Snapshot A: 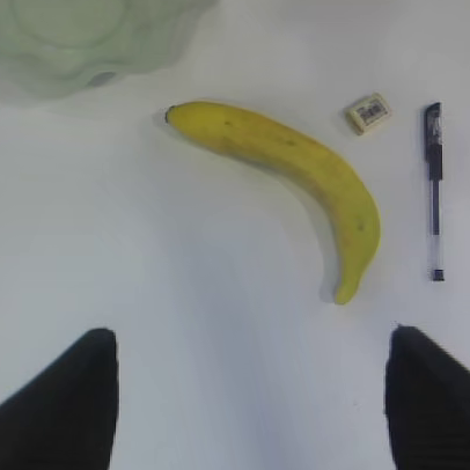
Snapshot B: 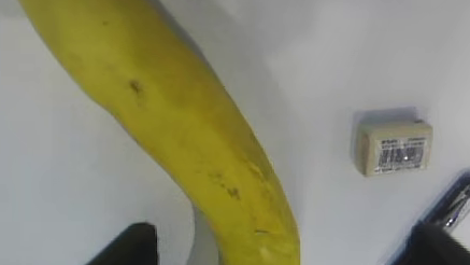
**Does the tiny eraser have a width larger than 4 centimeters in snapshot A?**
Nope

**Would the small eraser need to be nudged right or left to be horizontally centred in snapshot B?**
left

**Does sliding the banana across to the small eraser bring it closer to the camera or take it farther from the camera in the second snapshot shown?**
farther

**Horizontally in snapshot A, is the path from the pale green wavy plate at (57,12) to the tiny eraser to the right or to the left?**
right

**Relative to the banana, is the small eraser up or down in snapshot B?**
down

